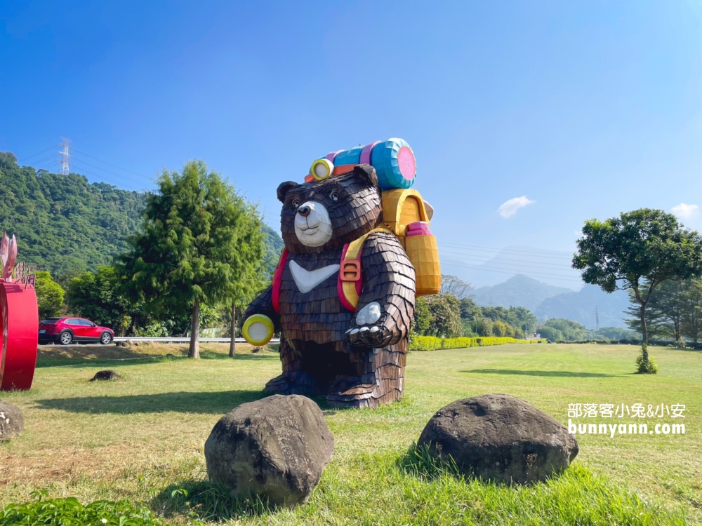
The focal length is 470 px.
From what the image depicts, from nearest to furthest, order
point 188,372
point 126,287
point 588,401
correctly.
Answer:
point 588,401 < point 188,372 < point 126,287

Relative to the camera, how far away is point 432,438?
3682 millimetres

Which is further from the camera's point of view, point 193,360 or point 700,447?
point 193,360

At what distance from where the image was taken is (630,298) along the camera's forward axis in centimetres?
2494

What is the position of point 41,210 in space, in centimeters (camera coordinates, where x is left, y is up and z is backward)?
(4410, 756, -6694)

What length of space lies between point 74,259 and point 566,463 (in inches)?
2386

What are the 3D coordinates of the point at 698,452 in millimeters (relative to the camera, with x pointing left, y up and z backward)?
(-3444, -1877, -4656)

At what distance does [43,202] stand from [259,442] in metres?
80.4

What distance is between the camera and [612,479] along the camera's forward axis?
142 inches

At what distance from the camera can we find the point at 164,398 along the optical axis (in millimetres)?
7426

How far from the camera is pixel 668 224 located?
15.6 metres

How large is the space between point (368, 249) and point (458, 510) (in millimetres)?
4069

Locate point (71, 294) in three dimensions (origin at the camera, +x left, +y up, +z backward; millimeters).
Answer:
(14220, -1624, -23859)

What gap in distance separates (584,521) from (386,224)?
5.11 m

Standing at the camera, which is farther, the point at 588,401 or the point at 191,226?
the point at 191,226

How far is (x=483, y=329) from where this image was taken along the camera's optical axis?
6338cm

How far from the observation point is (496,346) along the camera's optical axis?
45.7 m

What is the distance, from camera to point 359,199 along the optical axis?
6855mm

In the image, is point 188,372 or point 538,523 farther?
point 188,372

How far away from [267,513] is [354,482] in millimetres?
727

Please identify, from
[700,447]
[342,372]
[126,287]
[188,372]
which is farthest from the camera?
[126,287]

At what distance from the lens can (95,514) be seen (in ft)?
8.04

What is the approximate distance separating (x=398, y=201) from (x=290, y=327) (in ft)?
8.27
